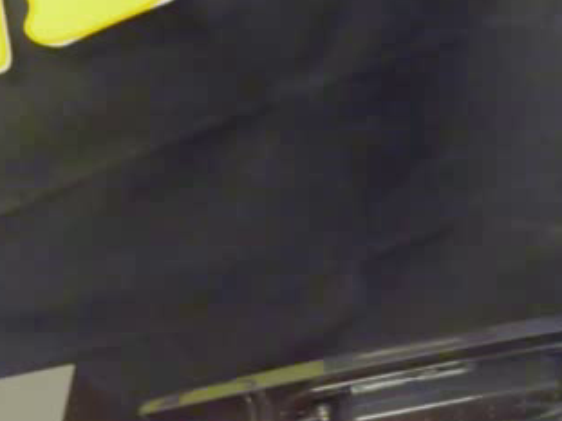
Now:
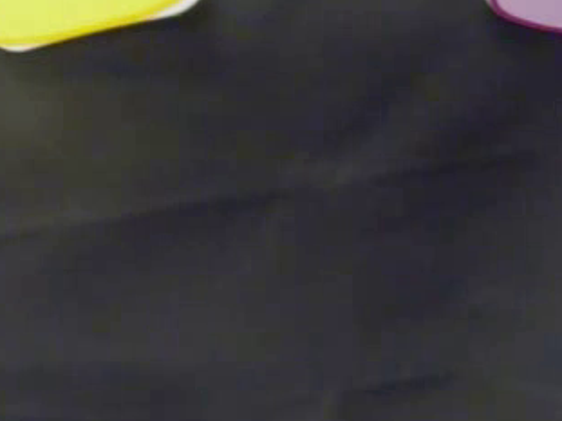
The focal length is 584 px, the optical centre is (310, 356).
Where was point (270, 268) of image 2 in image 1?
[281, 164]
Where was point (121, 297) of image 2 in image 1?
[173, 211]
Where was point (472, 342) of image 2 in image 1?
[455, 195]
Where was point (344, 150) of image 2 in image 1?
[311, 67]
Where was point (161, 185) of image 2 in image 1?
[186, 118]
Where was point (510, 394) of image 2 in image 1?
[501, 235]
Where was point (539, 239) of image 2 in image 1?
[478, 103]
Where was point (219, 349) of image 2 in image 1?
[258, 238]
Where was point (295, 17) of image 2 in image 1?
out of view
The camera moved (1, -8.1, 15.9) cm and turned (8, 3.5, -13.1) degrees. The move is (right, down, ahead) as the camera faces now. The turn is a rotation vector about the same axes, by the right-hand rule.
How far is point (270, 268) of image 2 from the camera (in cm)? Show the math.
Match in image 1: (281, 164)
Lens distortion: too large to triangulate
Depth by eye ≈ 52.3 cm
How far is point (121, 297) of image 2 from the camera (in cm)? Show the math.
Match in image 1: (173, 211)
Lens distortion: too large to triangulate
Depth by eye ≈ 53.9 cm
